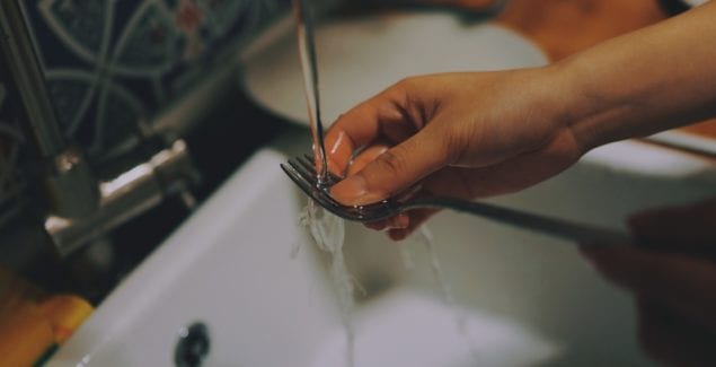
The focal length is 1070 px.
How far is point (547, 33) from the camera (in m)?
0.796
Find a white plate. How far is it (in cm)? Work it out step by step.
Location: (379, 58)
Edge pixels: (244, 80), (532, 44)
Size in the image = √((532 − 244)² + (80 − 44)²) = 290 px
Physical size ≈ 21.2 cm
Distance = focal length × physical size / size in the image = 1070 × 21.2 / 290 = 78.2 cm
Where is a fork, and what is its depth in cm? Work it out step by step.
Location: (463, 206)
Edge pixels: (281, 165), (629, 239)
Size in the image = √((629 − 281)² + (239 − 165)²) = 356 px
Physical size ≈ 19.8 cm
Distance = focal length × physical size / size in the image = 1070 × 19.8 / 356 = 59.5 cm
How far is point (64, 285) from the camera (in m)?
0.671
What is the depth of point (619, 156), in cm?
67.1
